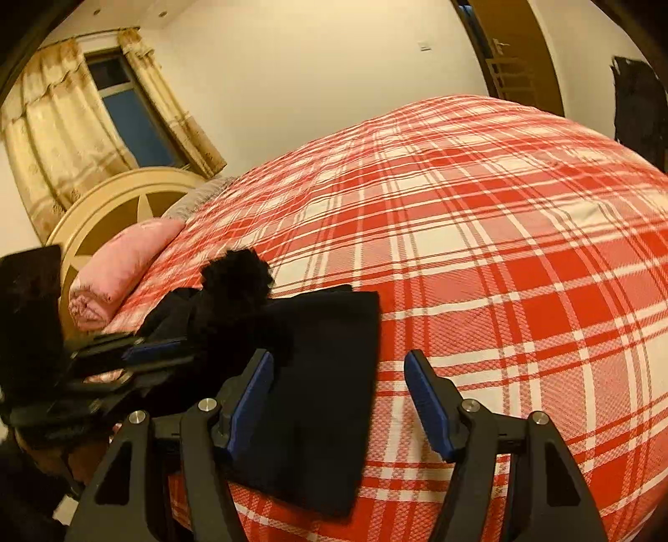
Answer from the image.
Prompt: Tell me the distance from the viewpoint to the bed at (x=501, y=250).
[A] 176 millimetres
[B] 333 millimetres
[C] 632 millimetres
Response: [A] 176 millimetres

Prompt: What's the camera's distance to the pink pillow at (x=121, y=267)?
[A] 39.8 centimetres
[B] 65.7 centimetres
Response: [B] 65.7 centimetres

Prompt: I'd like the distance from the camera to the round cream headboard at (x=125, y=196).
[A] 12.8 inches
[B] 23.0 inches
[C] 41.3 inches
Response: [C] 41.3 inches

